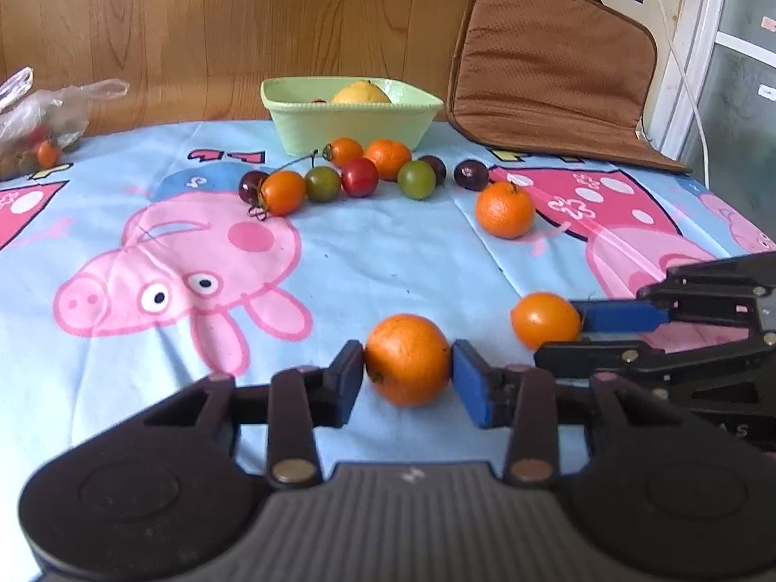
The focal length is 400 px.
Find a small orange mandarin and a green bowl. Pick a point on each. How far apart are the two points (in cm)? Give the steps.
Small orange mandarin: at (408, 359), depth ≈ 14.1 cm
Green bowl: at (300, 126), depth ≈ 32.8 cm
Offset in the image plane ≈ 17.8 cm
Depth offset = 32.8 - 14.1 = 18.7 cm
Total distance = sqrt(offset in the image plane^2 + depth offset^2) = sqrt(17.8^2 + 18.7^2) = 25.8 cm
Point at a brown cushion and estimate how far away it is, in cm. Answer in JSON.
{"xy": [554, 69], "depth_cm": 53.3}
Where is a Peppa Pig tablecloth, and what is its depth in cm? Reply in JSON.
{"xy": [403, 258], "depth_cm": 24.2}
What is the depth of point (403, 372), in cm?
14.0
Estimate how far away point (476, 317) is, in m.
0.21
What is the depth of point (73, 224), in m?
0.22
